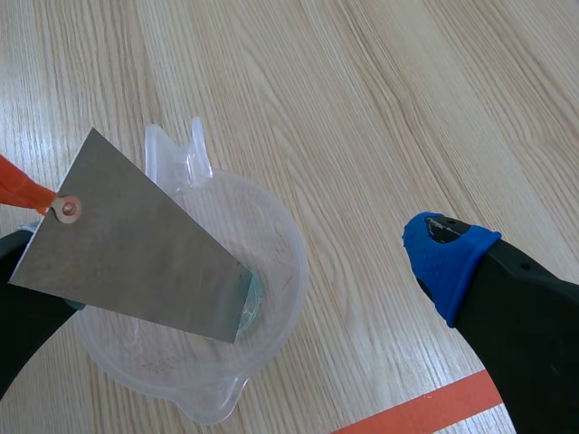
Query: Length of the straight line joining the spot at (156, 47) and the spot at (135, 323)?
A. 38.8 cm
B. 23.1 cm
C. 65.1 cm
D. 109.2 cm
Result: B
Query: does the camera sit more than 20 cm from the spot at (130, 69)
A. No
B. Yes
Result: B
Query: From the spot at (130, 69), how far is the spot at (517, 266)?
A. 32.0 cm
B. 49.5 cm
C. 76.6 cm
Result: A
